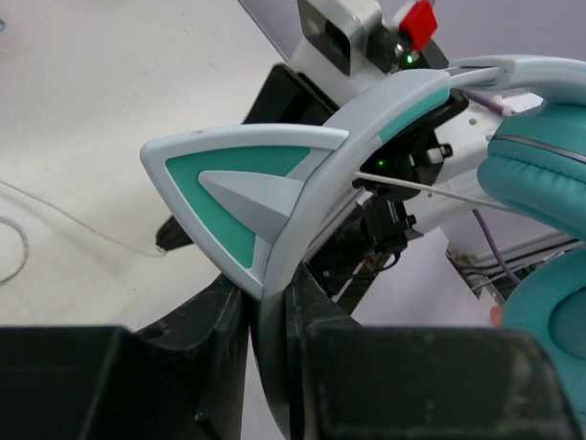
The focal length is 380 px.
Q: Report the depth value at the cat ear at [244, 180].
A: roughly 9.3 centimeters
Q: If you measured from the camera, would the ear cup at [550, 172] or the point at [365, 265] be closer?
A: the ear cup at [550, 172]
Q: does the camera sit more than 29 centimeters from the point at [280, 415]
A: nope
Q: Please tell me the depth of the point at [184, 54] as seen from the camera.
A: roughly 60.0 centimeters
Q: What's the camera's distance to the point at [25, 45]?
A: roughly 44.2 centimeters
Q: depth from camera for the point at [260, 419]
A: roughly 43.4 centimeters
